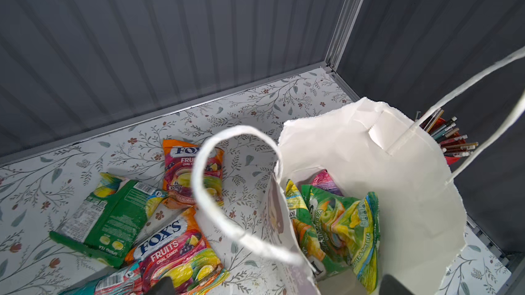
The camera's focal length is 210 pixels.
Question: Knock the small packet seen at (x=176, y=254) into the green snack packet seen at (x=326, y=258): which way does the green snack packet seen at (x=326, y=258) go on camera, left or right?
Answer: right

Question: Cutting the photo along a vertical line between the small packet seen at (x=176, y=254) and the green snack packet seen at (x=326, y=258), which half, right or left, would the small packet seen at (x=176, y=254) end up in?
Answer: left

